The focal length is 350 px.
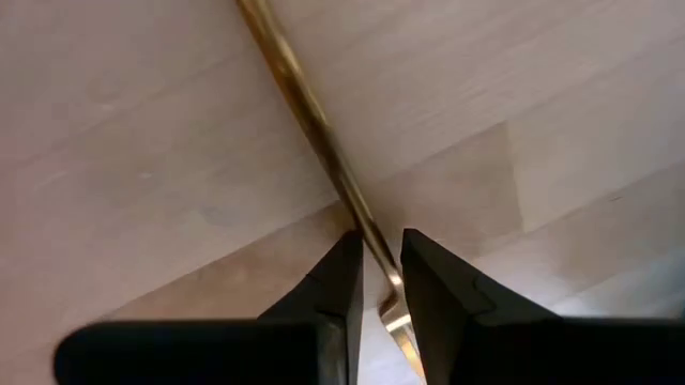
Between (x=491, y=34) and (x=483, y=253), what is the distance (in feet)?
0.252

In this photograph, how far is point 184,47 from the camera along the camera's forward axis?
0.258 ft

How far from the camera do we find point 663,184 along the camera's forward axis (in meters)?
0.134

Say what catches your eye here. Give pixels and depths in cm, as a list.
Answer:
- gold fork (310, 135): 9.5 cm

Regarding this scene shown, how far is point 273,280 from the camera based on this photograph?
0.115 metres

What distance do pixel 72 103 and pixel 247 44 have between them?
0.138ft

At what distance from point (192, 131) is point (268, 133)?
0.019 metres

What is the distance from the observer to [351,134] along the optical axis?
97 millimetres

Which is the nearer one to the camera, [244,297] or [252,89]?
[252,89]

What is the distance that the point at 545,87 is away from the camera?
103 mm

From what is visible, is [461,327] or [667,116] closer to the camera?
[461,327]

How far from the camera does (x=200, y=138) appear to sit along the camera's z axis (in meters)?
0.089

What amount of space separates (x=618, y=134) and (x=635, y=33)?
0.032 meters

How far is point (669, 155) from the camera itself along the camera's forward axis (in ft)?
0.419

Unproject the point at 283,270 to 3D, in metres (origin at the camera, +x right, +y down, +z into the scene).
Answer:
(-0.019, 0.025, 0.114)

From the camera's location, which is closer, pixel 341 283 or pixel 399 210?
pixel 341 283

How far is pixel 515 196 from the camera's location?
0.396ft

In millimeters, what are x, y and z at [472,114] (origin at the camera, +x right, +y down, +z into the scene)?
(39, -23, 102)
